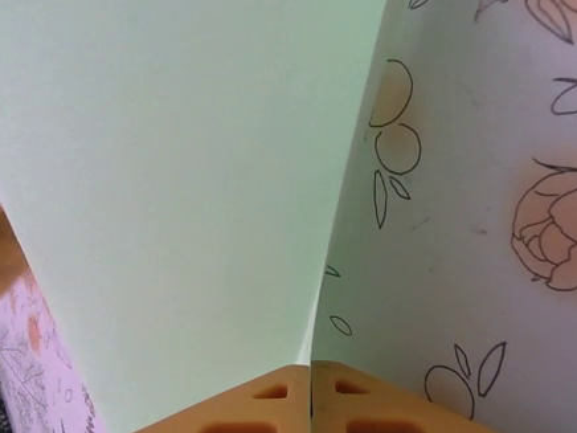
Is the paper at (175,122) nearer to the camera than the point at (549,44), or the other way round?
point at (549,44)
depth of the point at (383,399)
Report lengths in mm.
77
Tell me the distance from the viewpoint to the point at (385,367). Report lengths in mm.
96
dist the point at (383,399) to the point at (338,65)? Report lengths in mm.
54
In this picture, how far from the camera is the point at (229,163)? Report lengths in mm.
92
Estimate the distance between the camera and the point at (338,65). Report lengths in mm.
88
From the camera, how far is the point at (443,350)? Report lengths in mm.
86
